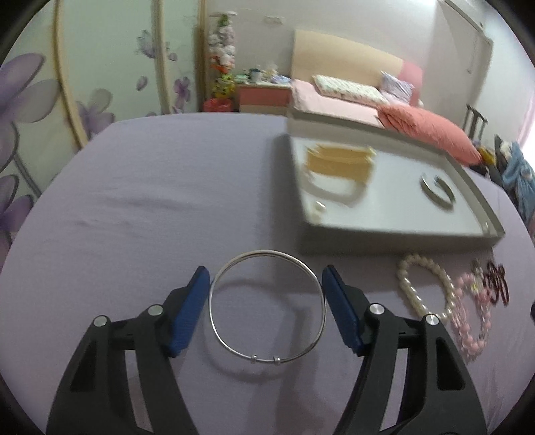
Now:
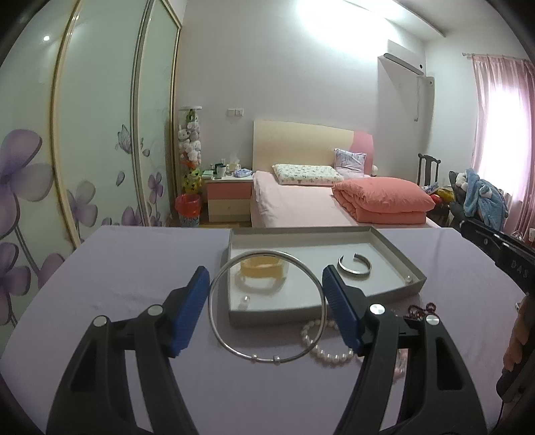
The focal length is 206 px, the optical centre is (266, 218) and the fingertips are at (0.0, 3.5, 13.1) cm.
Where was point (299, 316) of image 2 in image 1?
[392, 245]
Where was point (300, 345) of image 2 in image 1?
[396, 291]
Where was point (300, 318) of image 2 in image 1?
[394, 248]
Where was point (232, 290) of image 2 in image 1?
[298, 190]
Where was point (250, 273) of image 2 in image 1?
[321, 168]
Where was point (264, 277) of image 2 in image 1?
[340, 177]
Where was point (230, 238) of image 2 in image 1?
[288, 125]
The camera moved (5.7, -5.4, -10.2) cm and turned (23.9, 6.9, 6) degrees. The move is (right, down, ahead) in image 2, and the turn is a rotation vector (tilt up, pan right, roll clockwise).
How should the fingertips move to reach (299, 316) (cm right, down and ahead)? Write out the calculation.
In image 1: (392, 245)
Lens distortion: too large to triangulate
Depth: about 23.3 cm
Right of the camera: about 4.0 cm
Down from the camera: about 12.1 cm
From the fingertips = (right, down, depth) - fingertips = (4.0, 12.1, 23.3) - (0.0, 3.5, 13.1) = (4.0, 8.6, 10.2) cm
Between the fingers? no
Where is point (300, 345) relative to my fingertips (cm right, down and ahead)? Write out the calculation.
In image 1: (396, 291)
Lens distortion: too large to triangulate
Depth: about 21.1 cm
Right of the camera: about 4.1 cm
Down from the camera: about 15.2 cm
From the fingertips = (right, down, depth) - fingertips = (4.1, 15.2, 21.1) - (0.0, 3.5, 13.1) = (4.1, 11.7, 8.0) cm
Between the fingers? no
